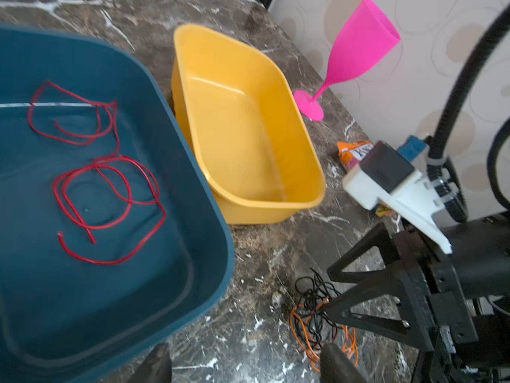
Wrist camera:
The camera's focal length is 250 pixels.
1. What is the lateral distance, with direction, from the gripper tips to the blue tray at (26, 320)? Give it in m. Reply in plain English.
Relative to the jaws, the side-to-side position of the blue tray at (26, 320) is 0.145 m to the left.
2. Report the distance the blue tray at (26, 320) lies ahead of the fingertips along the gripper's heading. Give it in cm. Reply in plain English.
The axial distance from the jaws to the blue tray at (26, 320) is 5.9 cm.
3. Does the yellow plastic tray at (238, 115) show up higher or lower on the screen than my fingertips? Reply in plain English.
The yellow plastic tray at (238, 115) is higher in the 2D image.
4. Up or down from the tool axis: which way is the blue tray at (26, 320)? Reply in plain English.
In the gripper frame, the vertical direction toward the blue tray at (26, 320) is down.
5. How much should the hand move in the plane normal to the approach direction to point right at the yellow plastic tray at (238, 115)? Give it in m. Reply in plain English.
To center the yellow plastic tray at (238, 115) on the tool axis, the gripper moves 0.007 m to the left and 0.047 m up.
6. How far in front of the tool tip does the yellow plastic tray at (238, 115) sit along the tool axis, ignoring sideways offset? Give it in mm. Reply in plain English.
The forward distance from the fingertips along the tool axis to the yellow plastic tray at (238, 115) is 330 mm.
